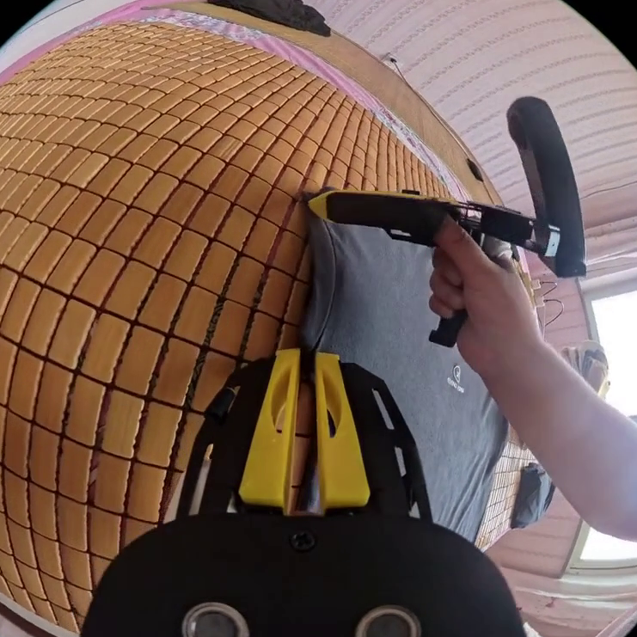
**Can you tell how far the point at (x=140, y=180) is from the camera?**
5.9in

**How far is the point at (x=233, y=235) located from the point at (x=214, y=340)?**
3.4in

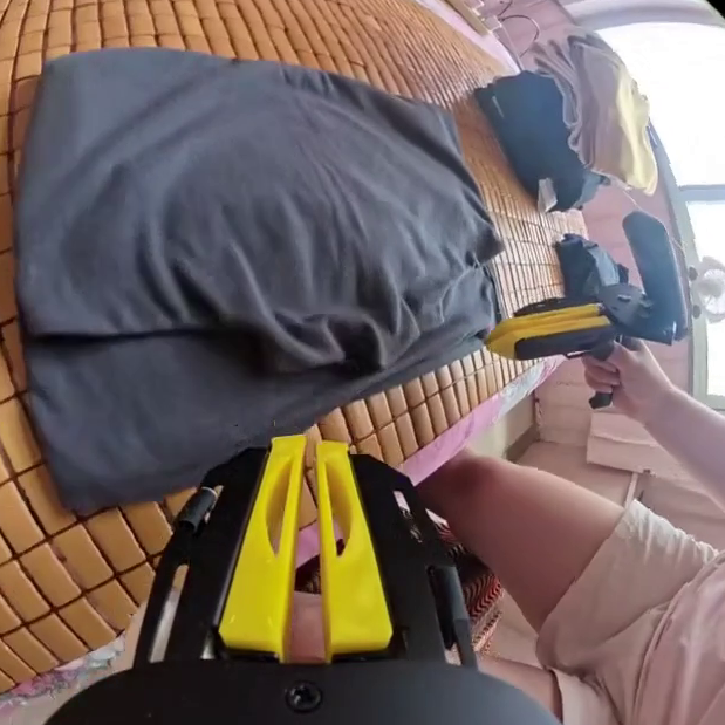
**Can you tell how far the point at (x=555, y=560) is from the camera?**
13.7in

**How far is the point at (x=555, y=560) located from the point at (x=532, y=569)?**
1.5in

